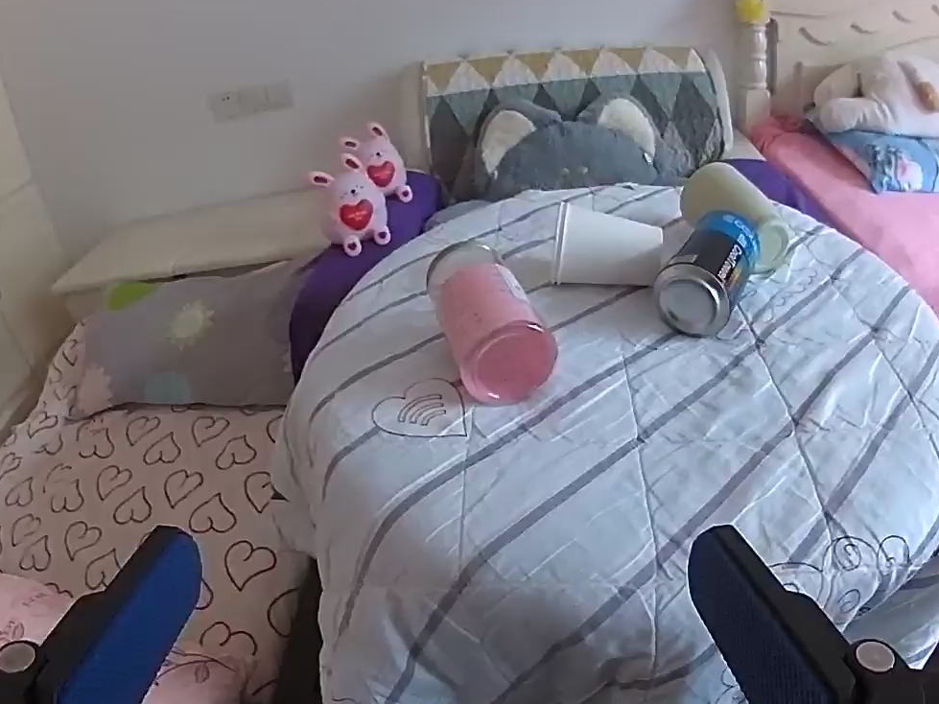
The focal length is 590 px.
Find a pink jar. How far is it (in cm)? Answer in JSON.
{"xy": [498, 333], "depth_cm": 37.8}
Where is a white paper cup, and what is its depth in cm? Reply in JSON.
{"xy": [601, 247], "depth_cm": 48.0}
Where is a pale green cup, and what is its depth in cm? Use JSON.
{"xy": [735, 200], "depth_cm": 48.5}
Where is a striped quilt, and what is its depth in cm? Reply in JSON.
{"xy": [598, 497], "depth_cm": 32.7}
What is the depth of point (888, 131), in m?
0.96
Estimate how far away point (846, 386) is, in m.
0.35
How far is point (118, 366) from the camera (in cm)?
120.6
